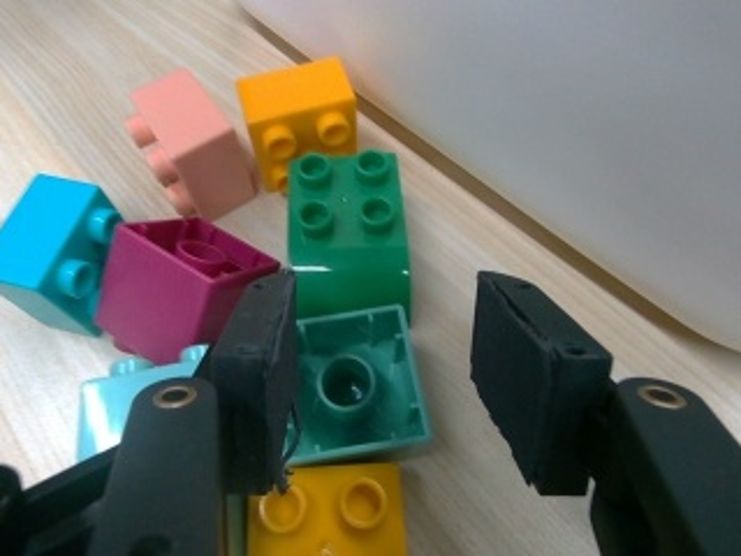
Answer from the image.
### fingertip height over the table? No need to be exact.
0.03 metres

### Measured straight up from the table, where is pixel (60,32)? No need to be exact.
0.00 metres

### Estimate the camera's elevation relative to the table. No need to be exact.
0.13 metres

